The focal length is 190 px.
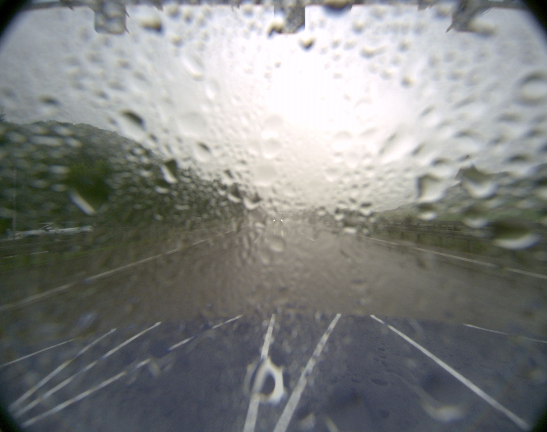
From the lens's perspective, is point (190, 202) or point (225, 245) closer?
point (225, 245)

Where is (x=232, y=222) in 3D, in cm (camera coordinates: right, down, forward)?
(-1264, 119, 5694)

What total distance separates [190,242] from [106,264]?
5.66 meters

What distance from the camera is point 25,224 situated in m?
17.5

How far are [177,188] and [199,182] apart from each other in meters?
13.7

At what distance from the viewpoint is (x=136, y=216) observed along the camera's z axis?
39.7 metres

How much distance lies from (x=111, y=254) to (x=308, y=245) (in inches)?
399

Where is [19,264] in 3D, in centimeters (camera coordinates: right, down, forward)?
(-967, 176, 728)

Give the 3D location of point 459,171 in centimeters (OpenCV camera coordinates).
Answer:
(731, -184, 757)

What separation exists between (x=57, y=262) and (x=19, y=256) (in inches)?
38.2

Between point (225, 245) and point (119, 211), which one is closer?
point (225, 245)

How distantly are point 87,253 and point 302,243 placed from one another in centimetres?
1143

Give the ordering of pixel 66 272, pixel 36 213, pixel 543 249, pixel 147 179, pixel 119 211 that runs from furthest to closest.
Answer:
pixel 147 179 > pixel 119 211 > pixel 36 213 > pixel 66 272 > pixel 543 249

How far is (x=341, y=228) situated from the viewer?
21.9 m

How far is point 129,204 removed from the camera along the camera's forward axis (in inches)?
1633

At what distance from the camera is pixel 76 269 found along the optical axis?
687 cm

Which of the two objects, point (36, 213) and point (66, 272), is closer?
point (66, 272)

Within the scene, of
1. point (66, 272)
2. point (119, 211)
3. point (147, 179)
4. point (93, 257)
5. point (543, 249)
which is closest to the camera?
point (543, 249)

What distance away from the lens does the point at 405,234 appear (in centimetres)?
1058

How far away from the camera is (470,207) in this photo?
748 cm

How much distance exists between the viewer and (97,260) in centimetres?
879

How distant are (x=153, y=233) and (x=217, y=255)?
8580 mm

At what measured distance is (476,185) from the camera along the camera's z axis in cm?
761
